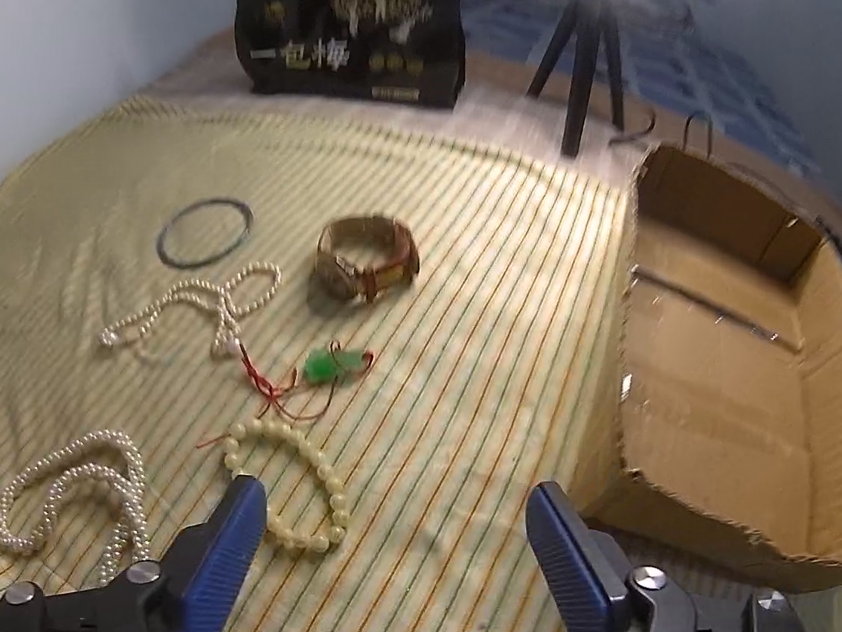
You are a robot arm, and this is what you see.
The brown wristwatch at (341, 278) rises 2.0 centimeters from the table.
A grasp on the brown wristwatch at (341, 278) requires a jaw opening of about 5.8 centimeters.
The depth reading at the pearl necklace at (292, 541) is 17.8 centimeters.
